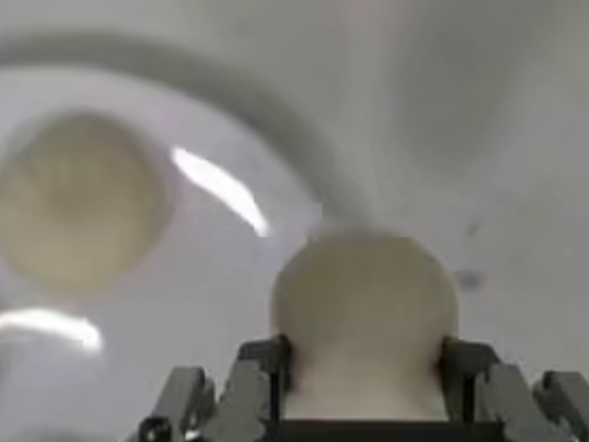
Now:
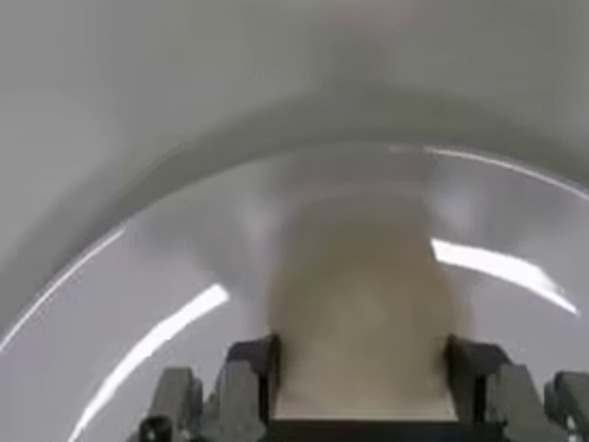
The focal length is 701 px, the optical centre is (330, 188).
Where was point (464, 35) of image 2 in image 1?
[170, 76]
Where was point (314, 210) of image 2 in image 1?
[34, 159]
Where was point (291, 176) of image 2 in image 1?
[23, 134]
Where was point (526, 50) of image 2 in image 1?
[208, 95]
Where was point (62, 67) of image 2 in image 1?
out of view
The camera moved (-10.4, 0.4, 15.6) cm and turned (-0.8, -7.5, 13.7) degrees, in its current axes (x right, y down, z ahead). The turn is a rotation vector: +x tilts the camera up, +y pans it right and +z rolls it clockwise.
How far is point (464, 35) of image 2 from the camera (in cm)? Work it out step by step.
In image 1: (170, 76)
Lens distortion: small
With the camera's turn undone = (170, 76) rotated by (0.8, 7.5, -13.7) degrees = (241, 98)
Shift in x = 241 − 464 = -223 px
Pixels from centre = 241 − 330 = -89 px
Depth = (focal length × move right − pixels from centre × move ahead) / shift = (701 × (-10.4) − (-89) × 15.6) / (-223) = (-7290.4 − (-1388.4)) / (-223) = -5902 / (-223) = 26.5 cm
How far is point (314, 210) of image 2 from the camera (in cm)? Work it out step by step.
In image 1: (34, 159)
Lens distortion: small
With the camera's turn undone = (34, 159) rotated by (0.8, 7.5, -13.7) degrees = (137, 208)
Shift in x = 137 − 314 = -177 px
Pixels from centre = 137 − 330 = -193 px
Depth = (focal length × move right − pixels from centre × move ahead) / shift = (701 × (-10.4) − (-193) × 15.6) / (-177) = (-7290.4 − (-3010.8)) / (-177) = -4279.6 / (-177) = 24.2 cm
